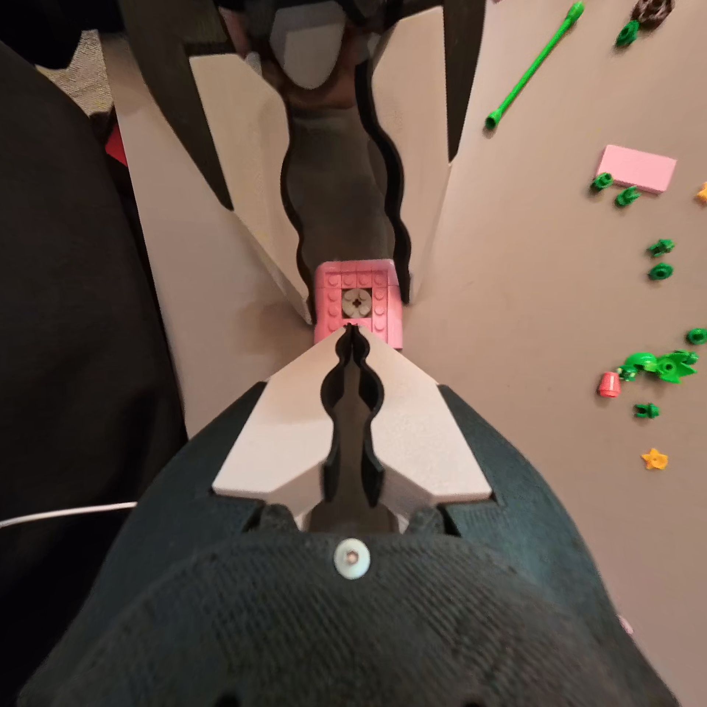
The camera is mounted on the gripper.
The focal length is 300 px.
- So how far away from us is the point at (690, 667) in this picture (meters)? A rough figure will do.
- 0.14 meters
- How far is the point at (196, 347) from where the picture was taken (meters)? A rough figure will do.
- 0.17 meters
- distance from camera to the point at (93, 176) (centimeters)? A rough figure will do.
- 17 centimeters
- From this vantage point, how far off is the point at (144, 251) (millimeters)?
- 186 millimeters
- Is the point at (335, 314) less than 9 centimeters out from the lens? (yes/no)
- no
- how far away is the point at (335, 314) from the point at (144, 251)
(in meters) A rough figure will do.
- 0.13 meters
